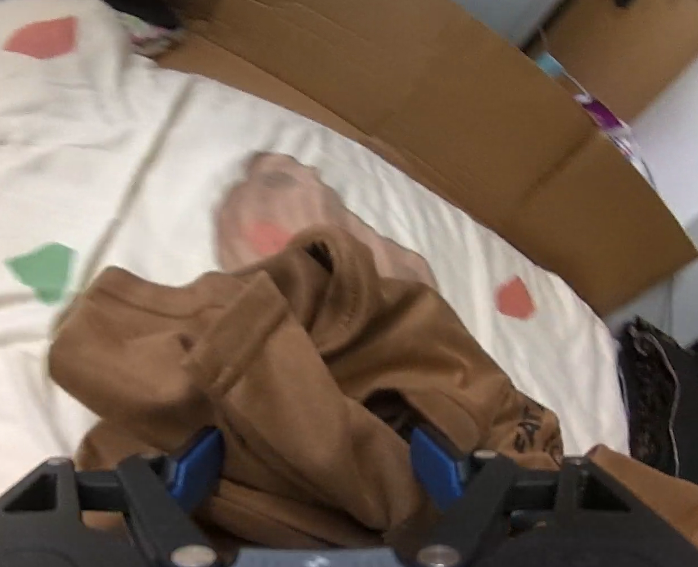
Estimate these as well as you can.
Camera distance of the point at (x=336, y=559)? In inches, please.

Somewhere near 2.2 in.

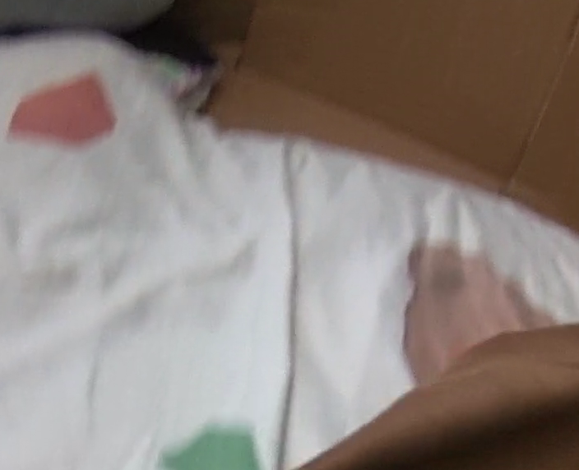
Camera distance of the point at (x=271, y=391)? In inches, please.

Somewhere near 11.1 in.

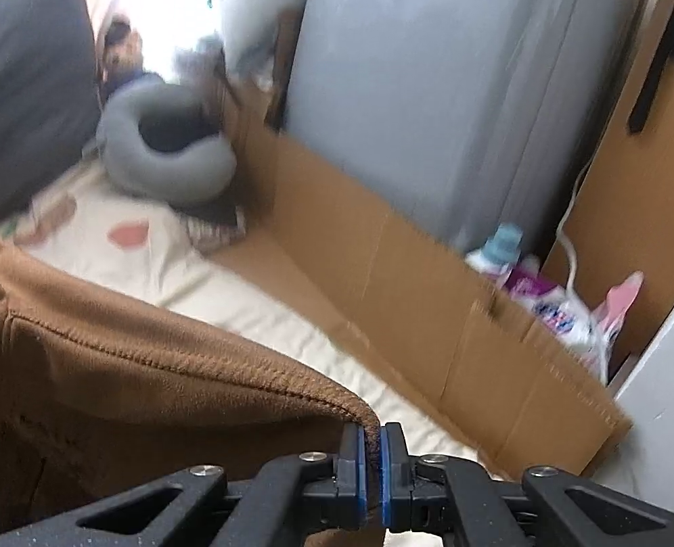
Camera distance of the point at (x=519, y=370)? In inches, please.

Somewhere near 21.8 in.

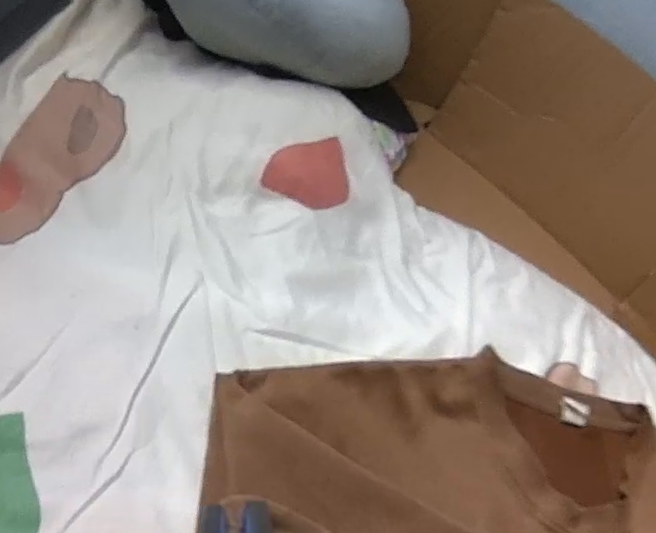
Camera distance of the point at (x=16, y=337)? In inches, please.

Somewhere near 10.4 in.

